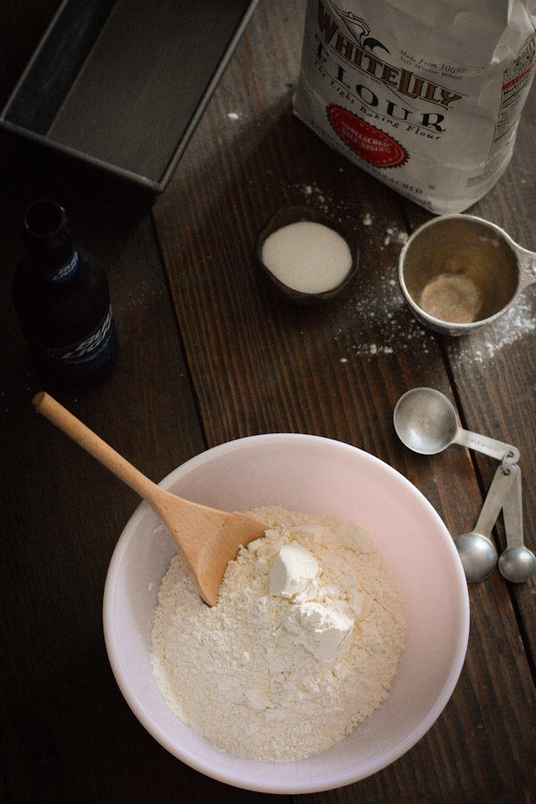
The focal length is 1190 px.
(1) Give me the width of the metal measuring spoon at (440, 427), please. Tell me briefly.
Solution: Approximately 39 millimetres.
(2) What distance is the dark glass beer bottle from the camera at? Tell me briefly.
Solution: 744 millimetres or so.
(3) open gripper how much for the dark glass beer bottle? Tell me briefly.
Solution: I'd put it at 58 millimetres.
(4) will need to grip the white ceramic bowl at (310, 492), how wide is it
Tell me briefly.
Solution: Best guess: 230 millimetres.
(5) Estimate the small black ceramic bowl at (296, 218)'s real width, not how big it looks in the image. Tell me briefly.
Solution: Just about 72 millimetres.
